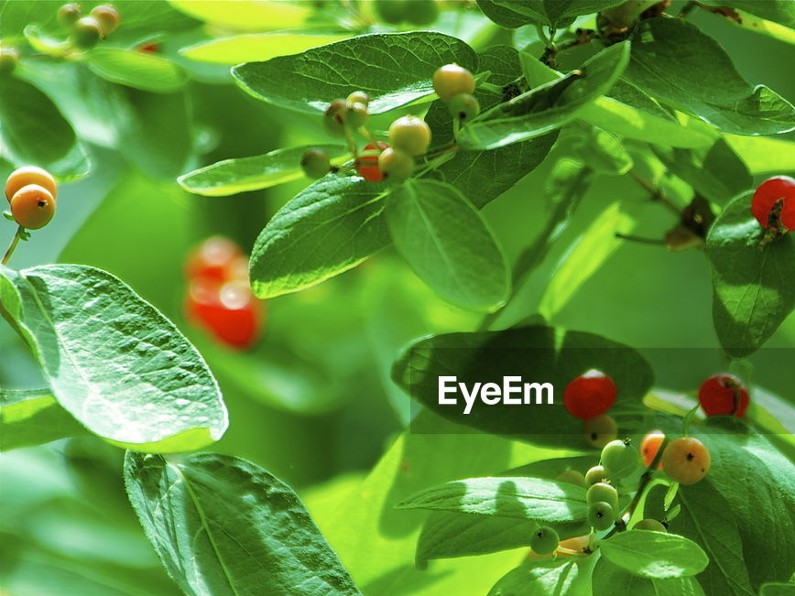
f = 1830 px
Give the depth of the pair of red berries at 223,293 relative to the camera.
About 22.2 centimeters
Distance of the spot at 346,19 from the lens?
About 15.1 centimeters
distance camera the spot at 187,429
About 11.5 centimeters
